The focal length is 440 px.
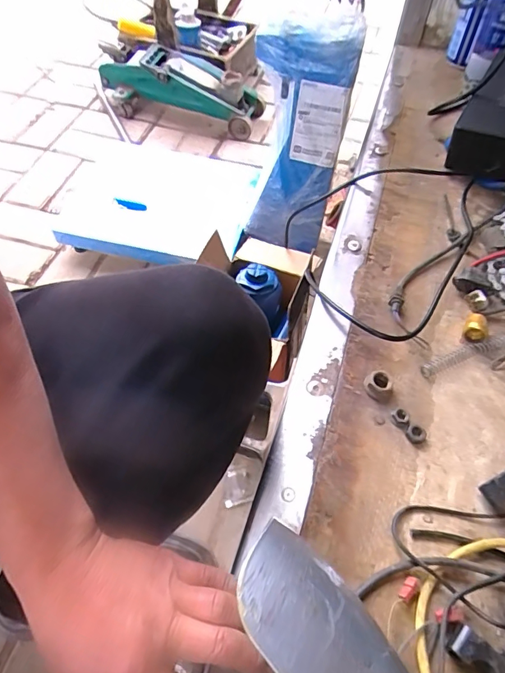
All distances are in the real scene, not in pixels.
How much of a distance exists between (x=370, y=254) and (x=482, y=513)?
28.4 centimetres

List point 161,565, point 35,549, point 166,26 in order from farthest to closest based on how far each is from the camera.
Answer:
point 166,26, point 161,565, point 35,549

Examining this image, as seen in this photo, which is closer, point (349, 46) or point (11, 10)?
point (349, 46)

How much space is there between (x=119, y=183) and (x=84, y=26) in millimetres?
665

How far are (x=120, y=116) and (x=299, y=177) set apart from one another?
0.677 meters

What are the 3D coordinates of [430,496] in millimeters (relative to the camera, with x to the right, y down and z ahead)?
(146, 131, 360)

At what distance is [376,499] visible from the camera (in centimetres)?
35.5

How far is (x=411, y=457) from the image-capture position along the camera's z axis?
0.377 meters

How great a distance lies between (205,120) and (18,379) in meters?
1.072

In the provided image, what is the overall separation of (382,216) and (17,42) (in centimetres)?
136.6

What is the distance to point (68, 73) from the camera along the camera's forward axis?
1279 millimetres

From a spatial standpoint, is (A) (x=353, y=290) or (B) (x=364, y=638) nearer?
(B) (x=364, y=638)

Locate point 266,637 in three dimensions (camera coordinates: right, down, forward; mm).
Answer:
(7, 137, 200)

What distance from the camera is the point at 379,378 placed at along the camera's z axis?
1.318 ft

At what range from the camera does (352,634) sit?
0.215 meters

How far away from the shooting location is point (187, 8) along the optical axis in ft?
4.483

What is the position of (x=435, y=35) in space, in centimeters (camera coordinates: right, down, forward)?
(32.1, -52.9, 77.5)

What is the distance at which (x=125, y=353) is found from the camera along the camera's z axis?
1.010ft

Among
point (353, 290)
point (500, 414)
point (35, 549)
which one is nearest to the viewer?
point (35, 549)

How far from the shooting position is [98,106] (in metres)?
1.202

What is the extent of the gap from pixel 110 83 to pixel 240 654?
4.211 feet

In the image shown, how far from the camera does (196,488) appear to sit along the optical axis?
15.13 inches

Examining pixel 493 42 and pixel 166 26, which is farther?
pixel 166 26
